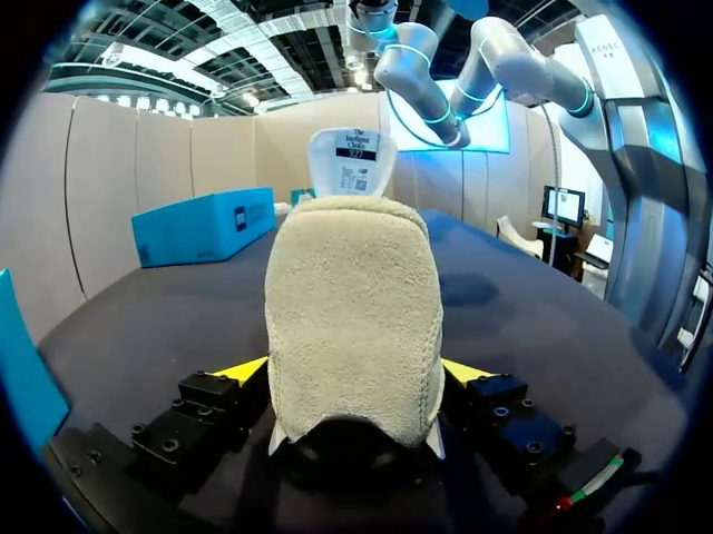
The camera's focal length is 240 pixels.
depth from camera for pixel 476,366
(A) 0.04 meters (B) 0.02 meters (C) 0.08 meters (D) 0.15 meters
D
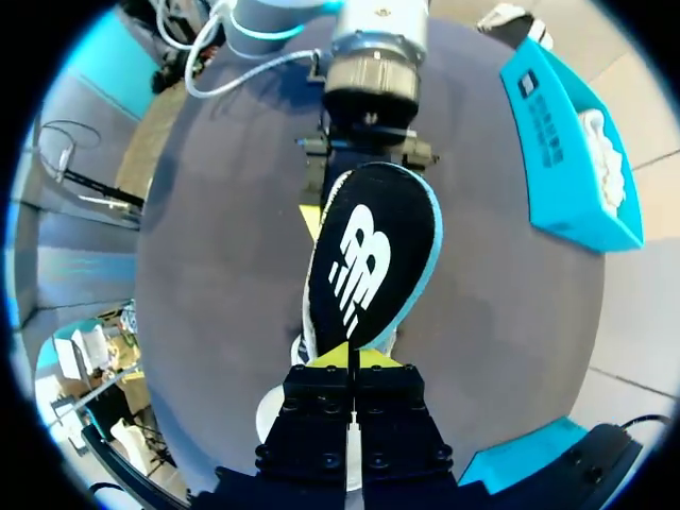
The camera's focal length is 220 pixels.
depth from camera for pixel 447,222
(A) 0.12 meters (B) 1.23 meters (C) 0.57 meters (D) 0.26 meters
D
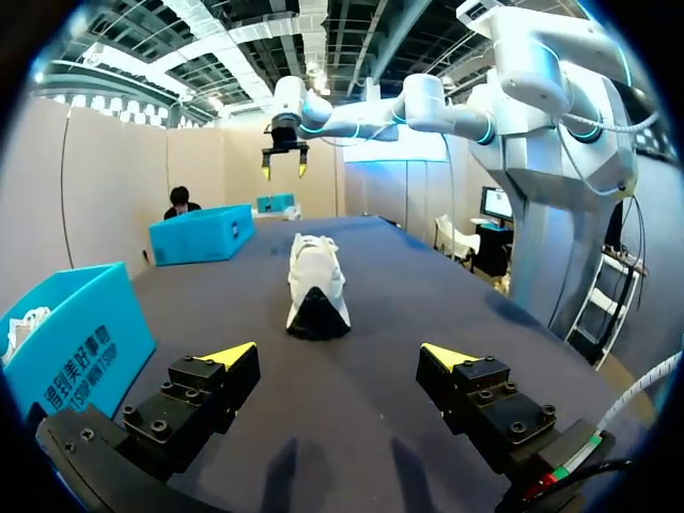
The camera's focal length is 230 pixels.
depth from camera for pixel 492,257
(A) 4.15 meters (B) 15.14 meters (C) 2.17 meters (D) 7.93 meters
C
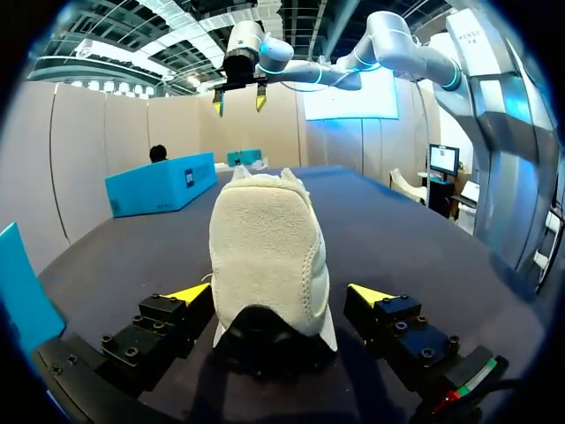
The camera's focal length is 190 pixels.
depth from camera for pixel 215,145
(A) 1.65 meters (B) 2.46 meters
B
